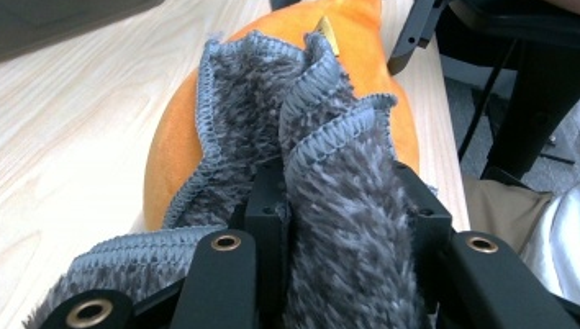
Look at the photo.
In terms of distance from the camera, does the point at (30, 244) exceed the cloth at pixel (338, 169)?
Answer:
yes
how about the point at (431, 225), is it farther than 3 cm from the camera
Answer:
yes
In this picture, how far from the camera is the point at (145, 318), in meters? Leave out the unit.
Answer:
0.063
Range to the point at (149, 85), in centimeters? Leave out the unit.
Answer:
27.0
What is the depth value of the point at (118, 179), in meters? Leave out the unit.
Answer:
0.213
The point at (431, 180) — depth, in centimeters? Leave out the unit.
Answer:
24.5
